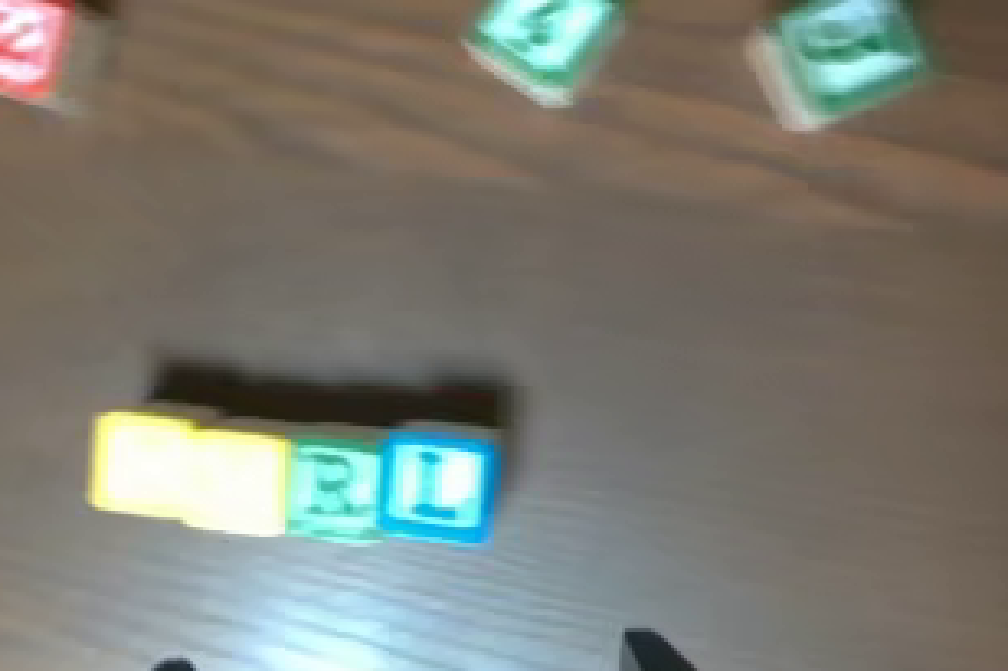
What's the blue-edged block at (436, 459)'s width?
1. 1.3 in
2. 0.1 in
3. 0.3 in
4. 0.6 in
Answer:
1.
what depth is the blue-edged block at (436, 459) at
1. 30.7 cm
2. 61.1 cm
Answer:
1.
